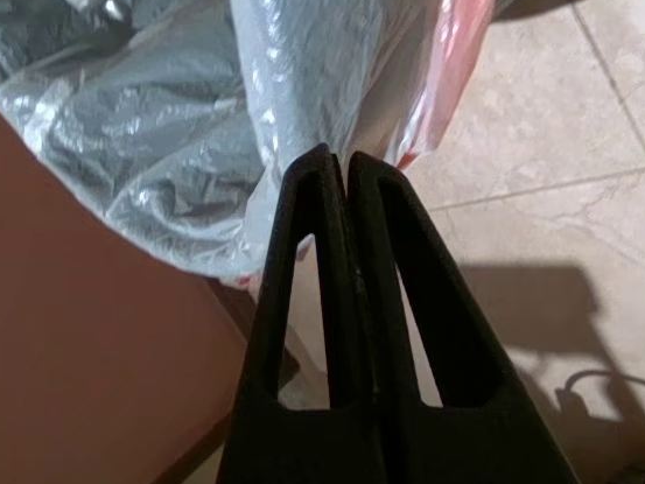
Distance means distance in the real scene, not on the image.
pixel (77, 267) distance from pixel (319, 197): 0.839 m.
range to pixel (563, 385): 0.671 m.
distant one of pixel (569, 414), pixel (211, 430): Pixel (211, 430).
pixel (253, 16) range from camera: 0.162 m.
